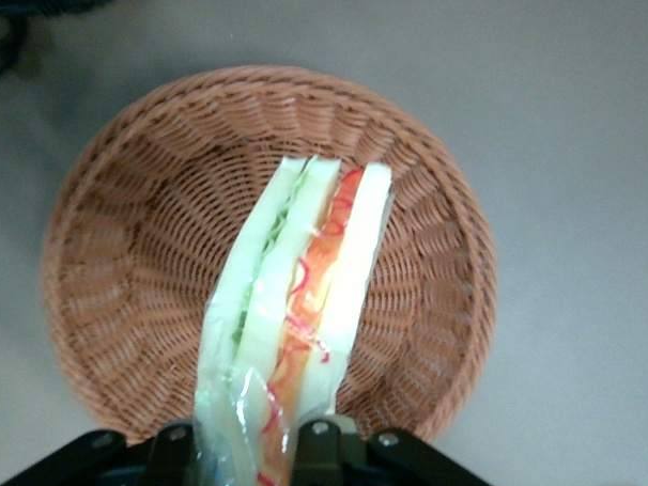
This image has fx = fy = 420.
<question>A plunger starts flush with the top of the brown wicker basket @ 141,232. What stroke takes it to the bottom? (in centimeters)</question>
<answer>4.7 cm</answer>
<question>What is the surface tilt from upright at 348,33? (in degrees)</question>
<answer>90 degrees</answer>
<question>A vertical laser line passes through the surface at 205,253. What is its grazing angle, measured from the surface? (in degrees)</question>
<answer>85 degrees</answer>
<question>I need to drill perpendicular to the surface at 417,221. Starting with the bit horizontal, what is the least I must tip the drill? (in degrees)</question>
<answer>31 degrees</answer>
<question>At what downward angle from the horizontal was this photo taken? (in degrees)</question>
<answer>80 degrees</answer>
